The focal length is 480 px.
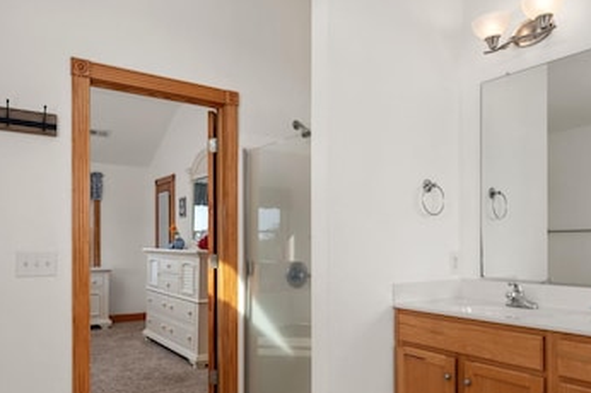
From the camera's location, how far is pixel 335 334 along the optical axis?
6.92 ft

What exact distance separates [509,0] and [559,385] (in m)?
1.91

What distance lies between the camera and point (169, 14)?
2.83m

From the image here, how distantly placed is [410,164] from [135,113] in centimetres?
447

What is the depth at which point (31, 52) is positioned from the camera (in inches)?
95.3

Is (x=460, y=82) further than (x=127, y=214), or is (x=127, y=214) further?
(x=127, y=214)

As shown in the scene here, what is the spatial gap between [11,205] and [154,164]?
4.84m

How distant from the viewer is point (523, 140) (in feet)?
7.96

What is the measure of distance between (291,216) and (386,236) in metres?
0.63

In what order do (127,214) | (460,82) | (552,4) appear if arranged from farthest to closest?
(127,214)
(460,82)
(552,4)

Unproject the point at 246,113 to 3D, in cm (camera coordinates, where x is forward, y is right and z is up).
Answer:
(307, -30, 51)

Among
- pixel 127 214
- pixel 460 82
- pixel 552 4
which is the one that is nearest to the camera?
pixel 552 4

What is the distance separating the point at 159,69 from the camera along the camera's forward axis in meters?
2.76

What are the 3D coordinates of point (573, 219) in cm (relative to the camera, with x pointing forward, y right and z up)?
(217, 128, -11)

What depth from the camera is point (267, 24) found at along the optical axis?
10.5 feet

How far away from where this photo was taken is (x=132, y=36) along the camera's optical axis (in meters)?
2.69

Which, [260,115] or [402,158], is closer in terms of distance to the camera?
[402,158]

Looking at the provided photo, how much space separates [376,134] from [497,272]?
38.3 inches

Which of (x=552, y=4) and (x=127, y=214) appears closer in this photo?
(x=552, y=4)

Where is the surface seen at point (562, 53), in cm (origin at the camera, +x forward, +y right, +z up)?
(230, 127, 67)

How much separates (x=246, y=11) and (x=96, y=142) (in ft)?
13.4

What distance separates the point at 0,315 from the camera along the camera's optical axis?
2.24m

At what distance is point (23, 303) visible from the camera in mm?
2290
